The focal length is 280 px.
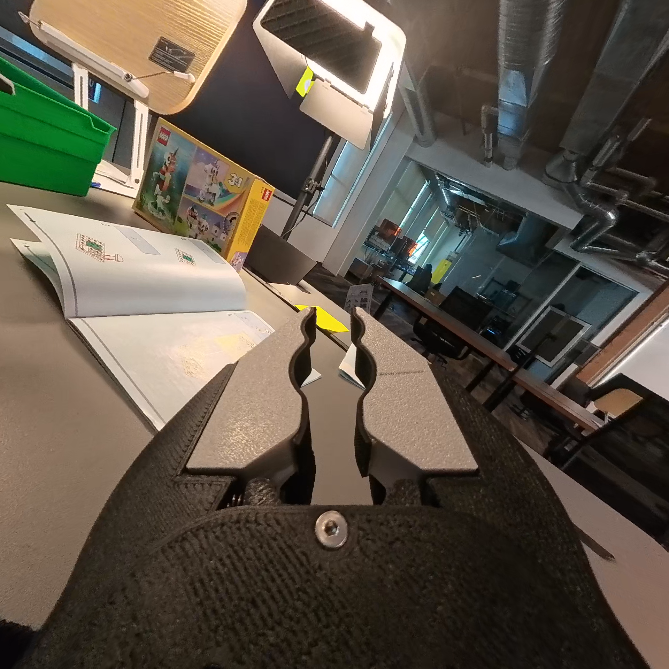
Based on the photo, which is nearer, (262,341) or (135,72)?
(262,341)

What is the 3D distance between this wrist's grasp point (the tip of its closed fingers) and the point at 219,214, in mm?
323

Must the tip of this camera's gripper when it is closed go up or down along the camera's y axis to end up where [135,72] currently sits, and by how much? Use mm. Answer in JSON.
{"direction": "up", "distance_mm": 394}

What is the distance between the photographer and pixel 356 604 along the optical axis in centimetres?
4.2

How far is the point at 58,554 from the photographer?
0.338ft

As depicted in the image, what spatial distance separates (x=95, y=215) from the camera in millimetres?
363

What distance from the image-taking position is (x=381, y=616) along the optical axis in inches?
1.60

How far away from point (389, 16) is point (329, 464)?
156.70 inches

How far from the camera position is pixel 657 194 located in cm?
336.0

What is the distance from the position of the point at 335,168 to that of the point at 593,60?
10.459 feet

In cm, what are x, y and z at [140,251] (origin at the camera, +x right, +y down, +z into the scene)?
(-18.0, -7.7, 26.0)

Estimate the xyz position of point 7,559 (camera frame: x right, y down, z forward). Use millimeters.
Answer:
(-112, 77, 96)

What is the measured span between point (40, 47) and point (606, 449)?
287.9 centimetres

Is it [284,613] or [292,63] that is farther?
[292,63]

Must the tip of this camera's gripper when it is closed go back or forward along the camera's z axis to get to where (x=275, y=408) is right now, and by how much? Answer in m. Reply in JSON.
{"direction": "back", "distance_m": 0.074}

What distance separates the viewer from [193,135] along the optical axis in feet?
4.865

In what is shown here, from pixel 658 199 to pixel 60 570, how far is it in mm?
5552

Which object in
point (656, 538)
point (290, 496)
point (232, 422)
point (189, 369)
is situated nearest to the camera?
point (232, 422)

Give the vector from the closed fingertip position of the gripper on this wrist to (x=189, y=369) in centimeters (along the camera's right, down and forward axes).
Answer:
(-11.0, 4.0, 5.9)

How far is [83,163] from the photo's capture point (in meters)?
0.364

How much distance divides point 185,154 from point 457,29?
4096 millimetres

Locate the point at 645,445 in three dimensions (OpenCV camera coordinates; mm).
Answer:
(1494, 535, 1348)

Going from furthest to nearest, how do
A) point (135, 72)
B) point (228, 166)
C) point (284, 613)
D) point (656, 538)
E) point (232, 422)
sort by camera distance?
point (656, 538), point (135, 72), point (228, 166), point (232, 422), point (284, 613)

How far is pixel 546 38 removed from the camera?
2.101m

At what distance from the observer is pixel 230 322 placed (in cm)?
29.7

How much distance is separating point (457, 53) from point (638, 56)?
1.915m
